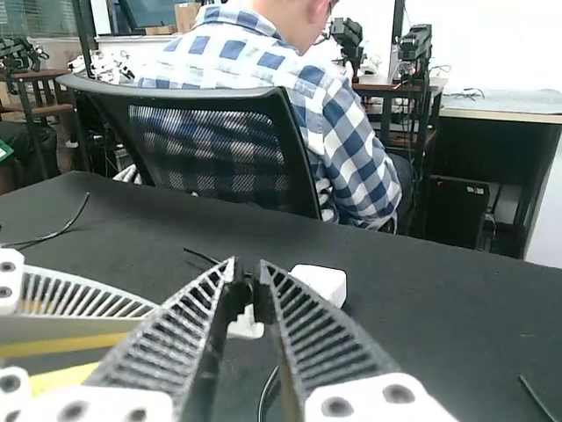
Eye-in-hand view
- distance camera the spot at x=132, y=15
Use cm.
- Its depth is about 246.9 centimetres.
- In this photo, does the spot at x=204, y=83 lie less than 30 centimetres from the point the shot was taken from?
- nope
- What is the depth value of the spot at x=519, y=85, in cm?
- Approximately 158.1 centimetres.
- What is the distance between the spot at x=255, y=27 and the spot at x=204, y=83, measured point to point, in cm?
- About 12.7 centimetres, straight-line.
